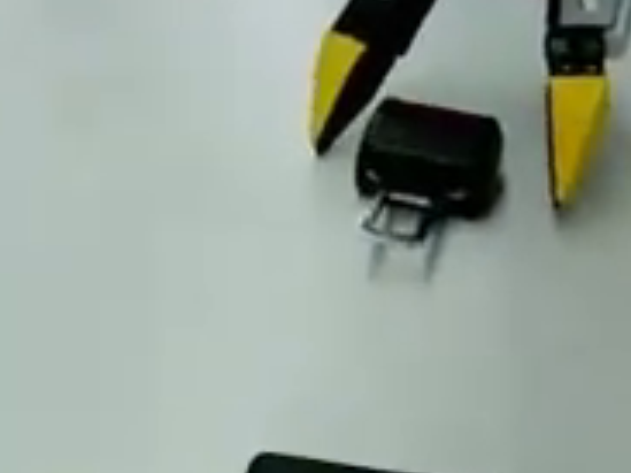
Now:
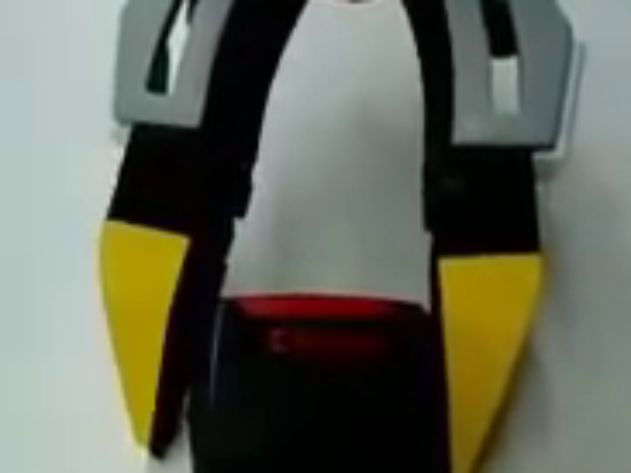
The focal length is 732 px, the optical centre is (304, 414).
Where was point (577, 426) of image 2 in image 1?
out of view
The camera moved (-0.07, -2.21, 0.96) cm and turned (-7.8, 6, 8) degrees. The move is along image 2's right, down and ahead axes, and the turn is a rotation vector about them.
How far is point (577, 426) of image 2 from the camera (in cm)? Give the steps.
Match in image 1: out of view, so can't triangulate
Estimated depth ≈ 17.0 cm
